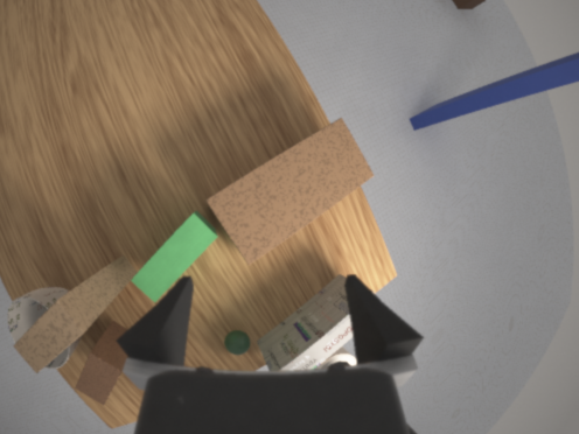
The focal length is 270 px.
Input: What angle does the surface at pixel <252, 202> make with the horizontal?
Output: 0 deg
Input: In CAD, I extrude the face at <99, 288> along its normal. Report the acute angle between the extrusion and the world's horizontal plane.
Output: 0 deg
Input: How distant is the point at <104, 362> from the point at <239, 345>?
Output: 190 millimeters
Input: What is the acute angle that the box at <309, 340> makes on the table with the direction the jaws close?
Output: 36 deg
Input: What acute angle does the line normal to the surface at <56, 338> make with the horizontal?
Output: 90 deg
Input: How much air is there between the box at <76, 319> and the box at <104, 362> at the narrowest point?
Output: 31 millimeters
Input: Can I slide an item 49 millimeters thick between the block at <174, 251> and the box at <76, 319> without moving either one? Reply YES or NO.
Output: NO
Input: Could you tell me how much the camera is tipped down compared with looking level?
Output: 72 deg
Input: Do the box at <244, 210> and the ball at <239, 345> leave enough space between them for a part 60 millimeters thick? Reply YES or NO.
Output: YES
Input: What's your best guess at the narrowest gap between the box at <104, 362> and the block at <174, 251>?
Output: 110 millimeters
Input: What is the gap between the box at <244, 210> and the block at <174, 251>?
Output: 11 millimeters
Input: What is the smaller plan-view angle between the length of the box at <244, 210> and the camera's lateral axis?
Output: 33 deg
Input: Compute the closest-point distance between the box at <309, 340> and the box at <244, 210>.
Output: 127 millimeters
